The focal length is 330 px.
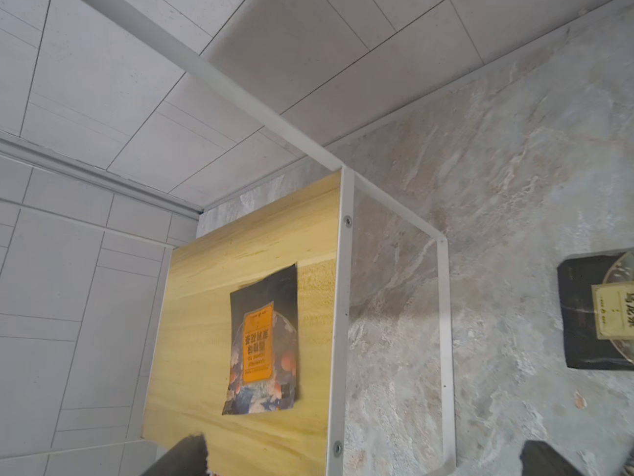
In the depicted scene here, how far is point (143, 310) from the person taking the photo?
821 millimetres

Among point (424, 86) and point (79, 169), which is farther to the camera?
point (79, 169)

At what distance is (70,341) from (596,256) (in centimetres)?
89.5

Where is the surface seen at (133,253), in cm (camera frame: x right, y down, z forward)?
(-41.8, 3.7, 83.1)

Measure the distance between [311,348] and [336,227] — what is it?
74mm

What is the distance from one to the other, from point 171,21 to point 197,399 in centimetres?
37.5

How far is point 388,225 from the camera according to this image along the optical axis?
0.401m

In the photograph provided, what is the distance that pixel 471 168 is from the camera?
0.335 meters

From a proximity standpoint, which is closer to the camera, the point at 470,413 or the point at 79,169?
the point at 470,413

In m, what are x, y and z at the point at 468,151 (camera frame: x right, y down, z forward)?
(0.165, -0.087, 0.343)

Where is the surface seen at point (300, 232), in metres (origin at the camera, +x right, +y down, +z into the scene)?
(-0.010, -0.003, 0.247)

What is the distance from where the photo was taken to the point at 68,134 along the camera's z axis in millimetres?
678

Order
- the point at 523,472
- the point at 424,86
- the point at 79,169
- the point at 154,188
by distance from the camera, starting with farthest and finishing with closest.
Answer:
the point at 154,188 > the point at 79,169 > the point at 424,86 > the point at 523,472

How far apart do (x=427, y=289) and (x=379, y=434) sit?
15.3 centimetres

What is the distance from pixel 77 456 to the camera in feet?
2.316

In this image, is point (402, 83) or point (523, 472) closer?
point (523, 472)

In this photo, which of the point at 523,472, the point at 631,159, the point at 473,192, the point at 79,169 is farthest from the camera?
the point at 79,169

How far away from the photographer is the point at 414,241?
0.364 m

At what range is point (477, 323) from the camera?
0.937 ft

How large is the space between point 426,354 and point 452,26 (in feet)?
1.043

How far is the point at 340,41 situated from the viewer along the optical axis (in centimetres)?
38.9

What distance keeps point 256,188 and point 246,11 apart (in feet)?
1.107

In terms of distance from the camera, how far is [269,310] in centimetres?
24.5
